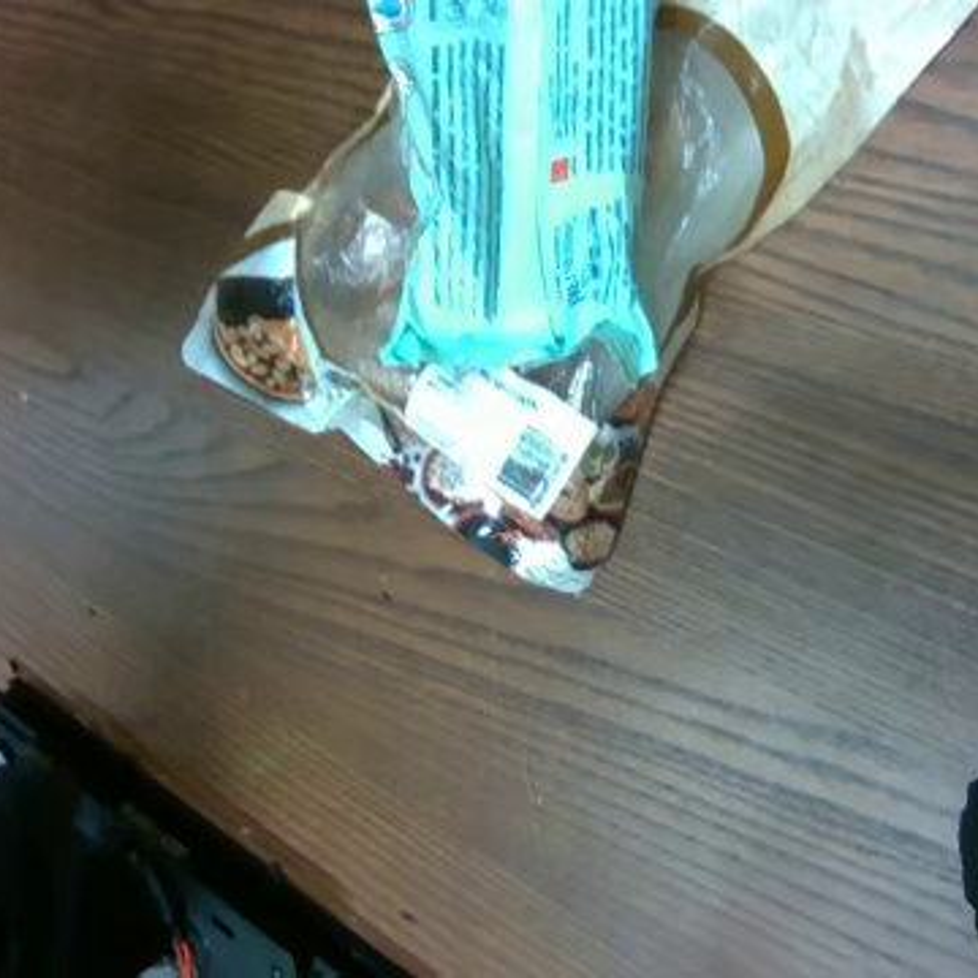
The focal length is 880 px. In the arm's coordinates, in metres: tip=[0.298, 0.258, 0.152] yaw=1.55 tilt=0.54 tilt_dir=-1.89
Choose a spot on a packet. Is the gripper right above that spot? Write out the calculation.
Packet: at (525, 164)
Spot straight below the gripper: (851, 475)
Offset right in the picture ≈ -0.065 m
Offset up in the picture ≈ 0.074 m
Picture right, in the arm's axes = (cos(yaw), sin(yaw)) = (cos(1.55), sin(1.55)) = (0.021, 1.000)
Picture up, in the arm's axes = (-sin(yaw), cos(yaw)) = (-1.000, 0.021)
Move = offset right × picture right + offset up × picture up = -0.065 × (0.021, 1.000) + 0.074 × (-1.000, 0.021) = (-0.075, -0.063) m
Target = tip + move = (0.298, 0.258) + (-0.075, -0.063) = (0.223, 0.195) m
Distance to move = √((-0.075)² + (-0.063)²) = 0.098 m
Lined up (within 0.02 m)? 0.098 ≥ 0.02, so no
